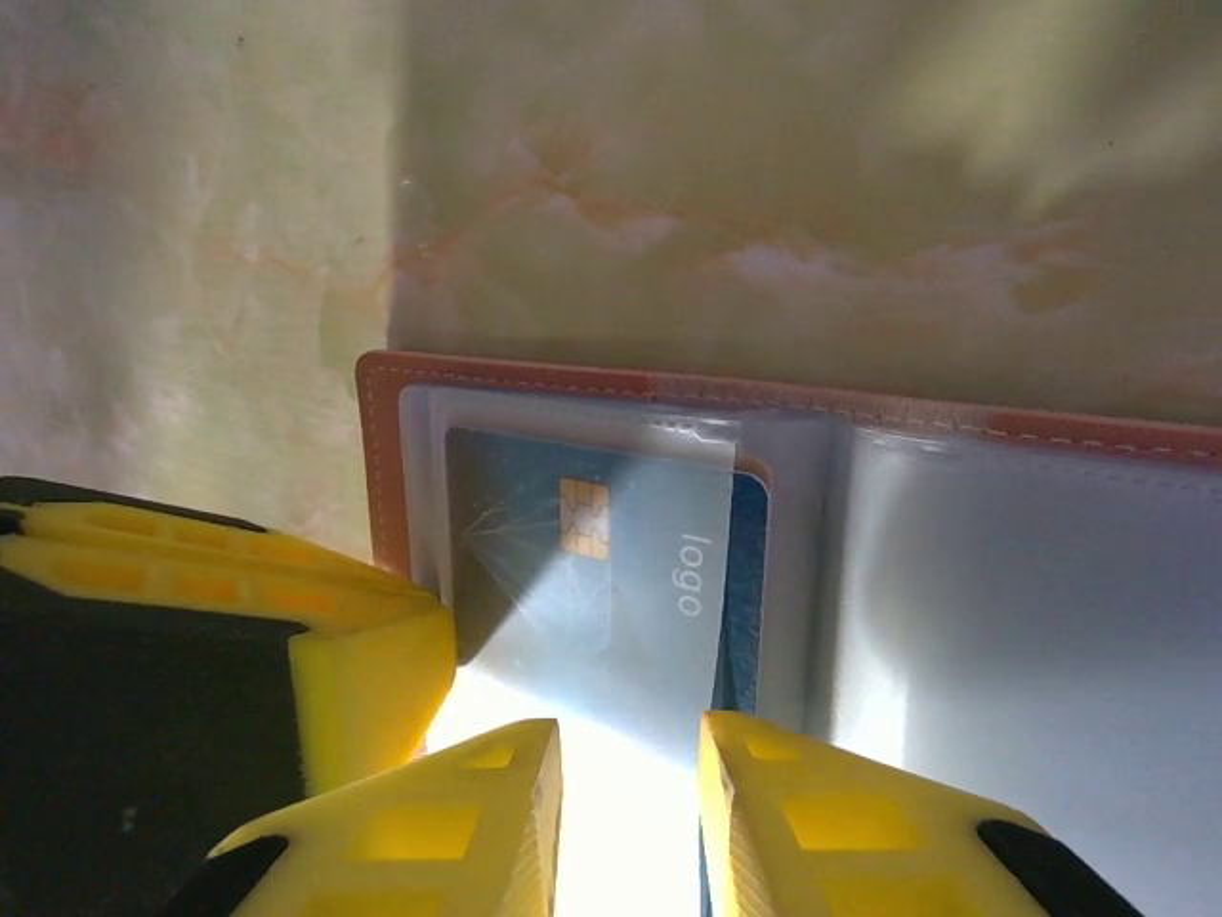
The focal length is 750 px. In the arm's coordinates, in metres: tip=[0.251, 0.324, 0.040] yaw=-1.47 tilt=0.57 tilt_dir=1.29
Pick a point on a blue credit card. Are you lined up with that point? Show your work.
Blue credit card: pixel (611, 554)
Going straight down, the gripper lands at: (679, 699)
Gap right in the picture ≈ -0.011 m
Gap up in the picture ≈ 0.019 m
Picture right, in the arm's axes = (cos(yaw), sin(yaw)) = (cos(-1.47), sin(-1.47)) = (0.101, -0.995)
Picture up, in the arm's axes = (-sin(yaw), cos(yaw)) = (0.995, 0.101)
Move = gap right × picture right + gap up × picture up = -0.011 × (0.101, -0.995) + 0.019 × (0.995, 0.101) = (0.018, 0.013) m
Target = tip + move = (0.251, 0.324) + (0.018, 0.013) = (0.269, 0.337) m
Distance to move = √(0.018² + 0.013²) = 0.022 m
Lined up (within 0.02 m)? 0.022 ≥ 0.02, so no
